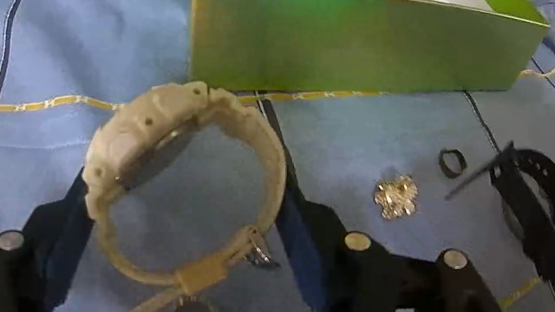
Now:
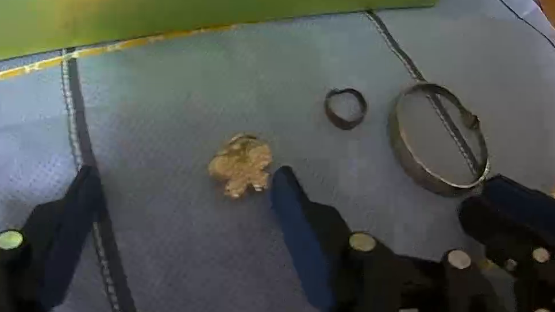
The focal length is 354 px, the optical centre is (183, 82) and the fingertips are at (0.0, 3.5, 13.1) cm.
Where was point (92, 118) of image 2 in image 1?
[292, 152]
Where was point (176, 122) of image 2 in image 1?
[349, 160]
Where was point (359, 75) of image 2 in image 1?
[460, 140]
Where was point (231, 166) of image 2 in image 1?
[395, 195]
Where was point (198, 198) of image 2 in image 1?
[368, 216]
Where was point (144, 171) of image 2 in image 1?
[331, 195]
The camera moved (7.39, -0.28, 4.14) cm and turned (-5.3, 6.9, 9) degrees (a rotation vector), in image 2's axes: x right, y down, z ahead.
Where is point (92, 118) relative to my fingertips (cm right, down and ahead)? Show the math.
In image 1: (292, 152)
Lens distortion: small
Corrected for the turn = (292, 152) rotated by (5.3, -6.9, -9) degrees = (253, 103)
Disparity in x = 253 − 92 = 161 px
Pixels from centre = 253 − 183 = 70 px
Depth = (focal length × move right − pixels from centre × move ahead) / disparity = (354 × 7.39 − 70 × 4.14) / 161 = (2616.06 − 289.8) / 161 = 2326.26 / 161 = 14.4 cm
Right of the camera = (x − centre x) × depth / focal length = (92 − 183) × 14.4 / 354 = -3.7 cm
Down from the camera = (y − centre y) × depth / focal length = (118 − 82) × 14.4 / 354 = 1.5 cm
From the fingertips = (right, down, depth) − fingertips = (-3.7, 1.5, 14.4) − (0.0, 3.5, 13.1) = (-3.7, -2.0, 1.3) cm
Between the fingers? no
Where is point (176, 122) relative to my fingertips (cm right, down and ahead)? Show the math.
In image 1: (349, 160)
Lens distortion: too large to triangulate
Depth by eye ≈ 13.9 cm
Right of the camera = (x − centre x) × depth / focal length = (176 − 183) × 13.9 / 354 = -0.3 cm
Down from the camera = (y − centre y) × depth / focal length = (122 − 82) × 13.9 / 354 = 1.6 cm
From the fingertips = (right, down, depth) − fingertips = (-0.3, 1.6, 13.9) − (0.0, 3.5, 13.1) = (-0.3, -1.9, 0.8) cm
Between the fingers? maybe
